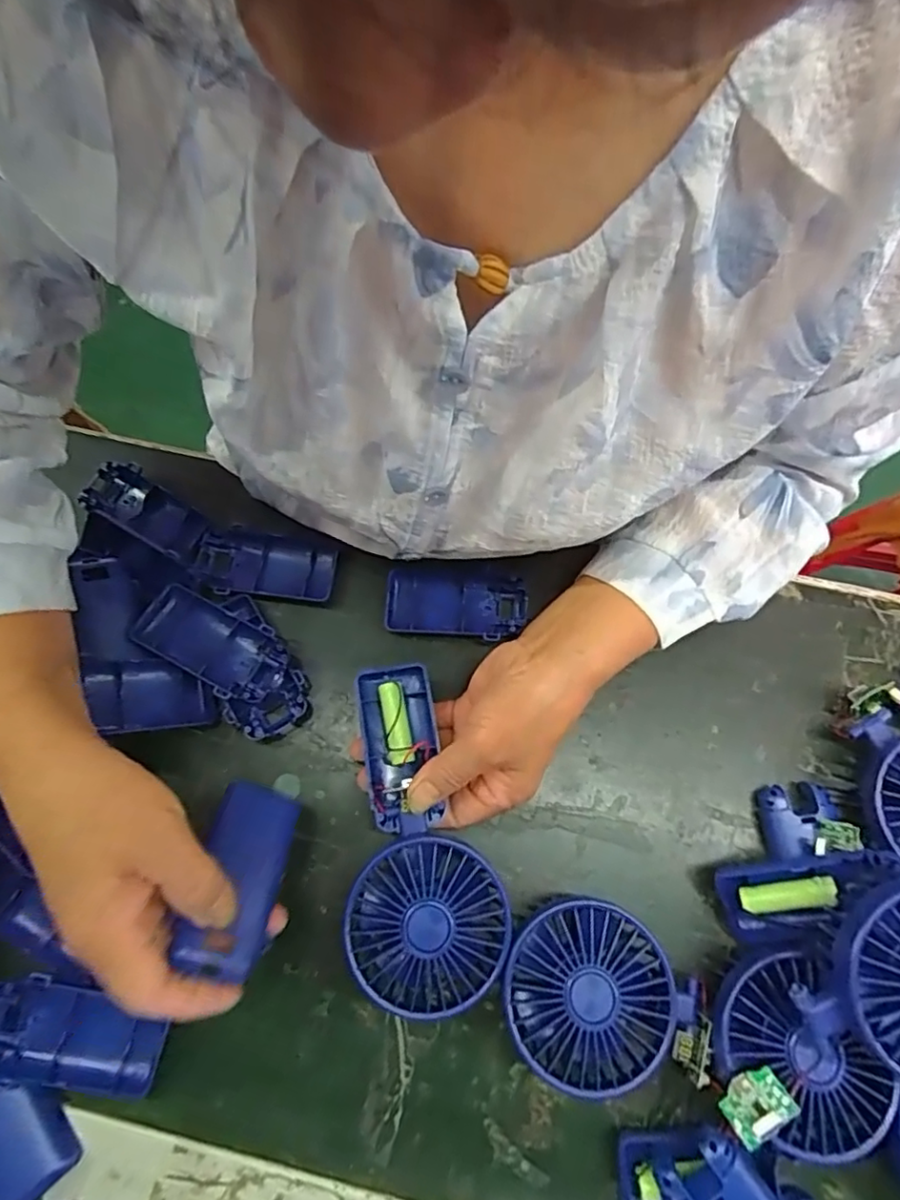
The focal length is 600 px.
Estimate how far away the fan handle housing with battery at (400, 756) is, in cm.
35.9
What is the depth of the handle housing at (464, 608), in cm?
42.1
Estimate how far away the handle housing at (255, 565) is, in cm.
42.6
